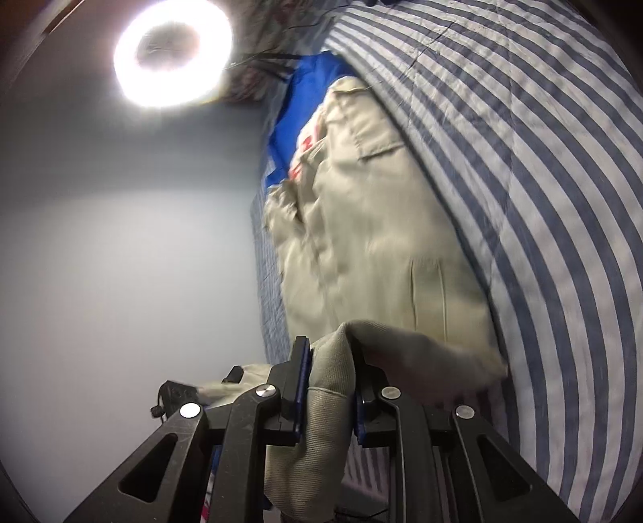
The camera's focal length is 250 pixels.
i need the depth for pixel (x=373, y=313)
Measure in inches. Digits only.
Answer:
8.0
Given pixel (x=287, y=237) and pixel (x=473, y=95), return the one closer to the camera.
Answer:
pixel (x=473, y=95)
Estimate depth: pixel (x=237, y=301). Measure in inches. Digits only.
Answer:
25.6
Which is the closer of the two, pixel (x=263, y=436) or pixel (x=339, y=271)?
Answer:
pixel (x=263, y=436)
